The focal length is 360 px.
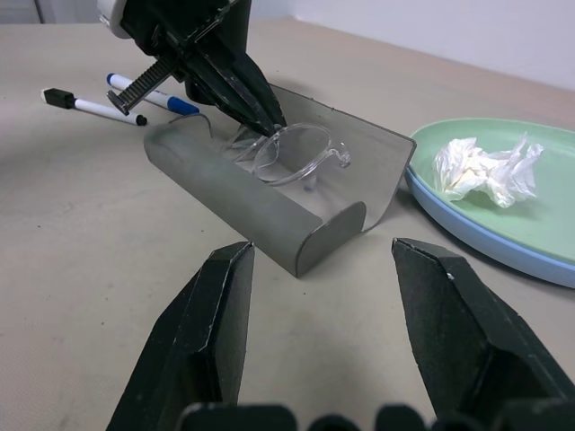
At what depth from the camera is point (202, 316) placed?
0.213ft

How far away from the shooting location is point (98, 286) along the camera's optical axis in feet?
0.470

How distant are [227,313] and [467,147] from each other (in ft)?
0.579

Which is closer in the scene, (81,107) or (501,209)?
(501,209)

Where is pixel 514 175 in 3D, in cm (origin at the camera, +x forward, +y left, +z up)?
(18.2, -11.6, 2.1)

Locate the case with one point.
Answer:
[243, 192]

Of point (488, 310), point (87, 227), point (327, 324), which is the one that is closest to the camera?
point (488, 310)

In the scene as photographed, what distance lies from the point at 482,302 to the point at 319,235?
8.5 cm

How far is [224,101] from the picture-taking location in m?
0.187

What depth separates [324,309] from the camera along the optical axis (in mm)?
141

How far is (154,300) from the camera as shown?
0.457ft

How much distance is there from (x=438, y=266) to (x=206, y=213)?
132 millimetres

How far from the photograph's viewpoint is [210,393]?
6.4cm

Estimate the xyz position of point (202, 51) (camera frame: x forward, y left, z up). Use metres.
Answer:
(0.183, 0.043, 0.085)

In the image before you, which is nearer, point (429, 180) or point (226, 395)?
point (226, 395)

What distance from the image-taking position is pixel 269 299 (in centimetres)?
14.4

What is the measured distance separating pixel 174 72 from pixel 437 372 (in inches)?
7.46

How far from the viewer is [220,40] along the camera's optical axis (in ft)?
0.606
